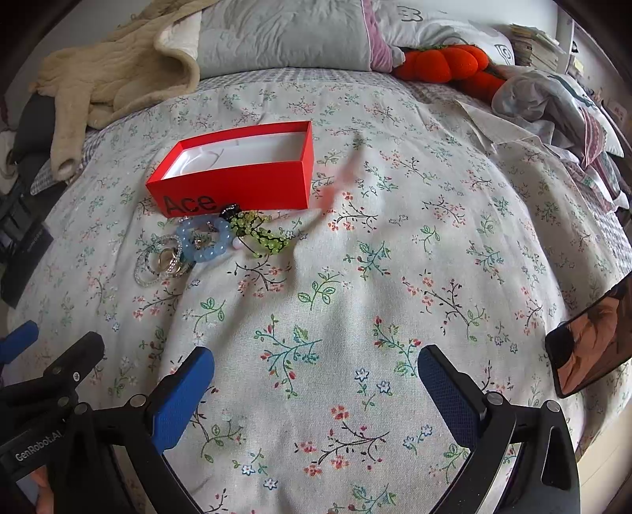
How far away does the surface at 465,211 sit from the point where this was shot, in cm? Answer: approx. 24.1cm
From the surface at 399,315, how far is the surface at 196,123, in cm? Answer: approx. 54.7cm
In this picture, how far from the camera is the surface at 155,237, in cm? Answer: approx. 23.2cm
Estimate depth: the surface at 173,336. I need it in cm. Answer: approx. 15.6cm
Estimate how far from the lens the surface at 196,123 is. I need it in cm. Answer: approx. 41.0cm
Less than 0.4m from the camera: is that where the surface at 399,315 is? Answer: yes
